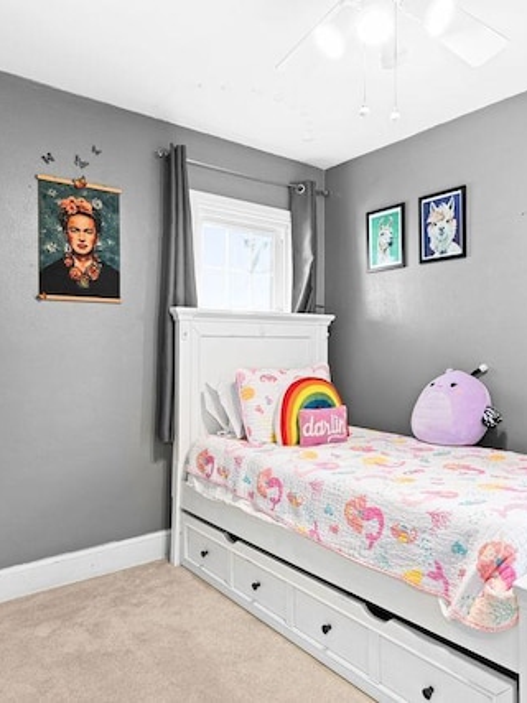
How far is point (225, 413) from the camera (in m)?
3.121
